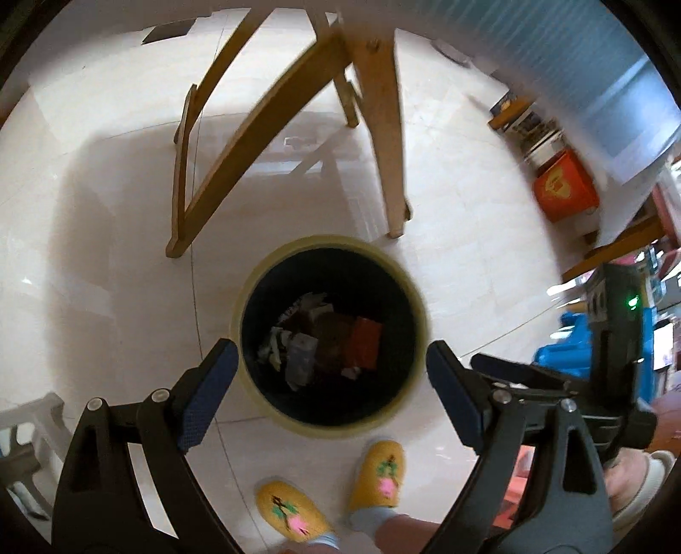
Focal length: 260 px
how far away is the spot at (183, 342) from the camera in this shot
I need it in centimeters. 48.6 cm, roughly.
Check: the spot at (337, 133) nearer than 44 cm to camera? no
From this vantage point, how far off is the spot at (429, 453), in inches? Approximately 20.6 in.
